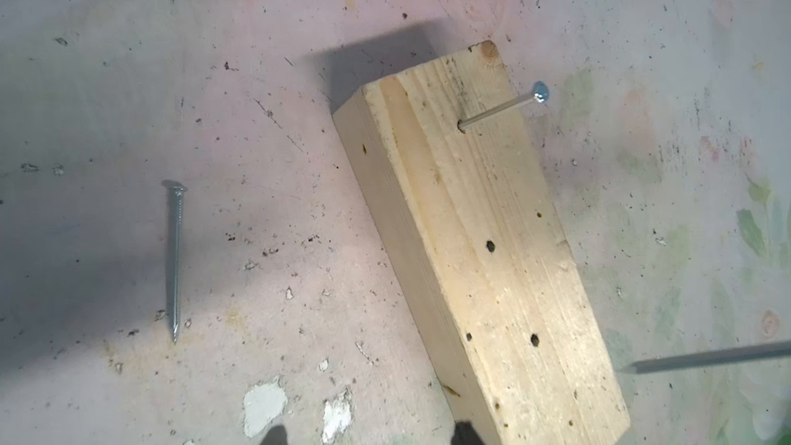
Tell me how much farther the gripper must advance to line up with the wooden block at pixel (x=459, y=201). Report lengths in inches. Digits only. 3.7
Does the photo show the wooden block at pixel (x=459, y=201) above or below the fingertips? above
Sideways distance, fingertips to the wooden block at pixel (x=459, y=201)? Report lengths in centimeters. right by 4.0
